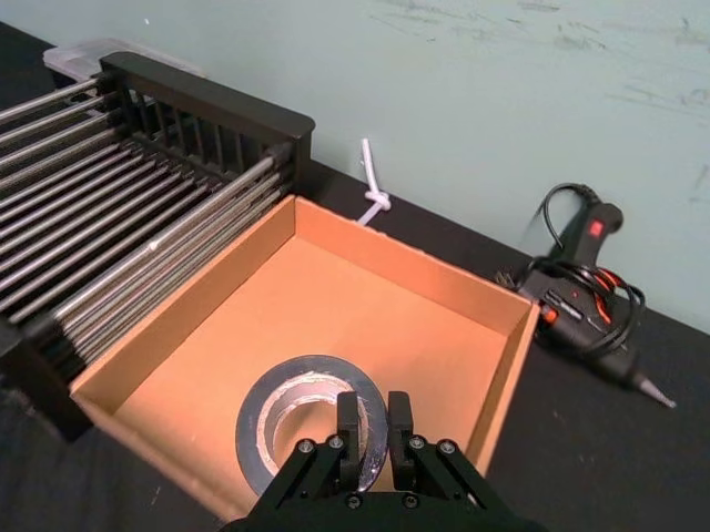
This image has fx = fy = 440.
Could you figure out which of the black glue gun at column 585, row 233 and point column 534, row 511 is farther away? -> black glue gun at column 585, row 233
Could you figure out which of point column 506, row 248 and point column 672, row 54 is farther away? -> point column 506, row 248
Could you figure out which of point column 478, row 391 and point column 195, row 155 is farther away? -> point column 195, row 155
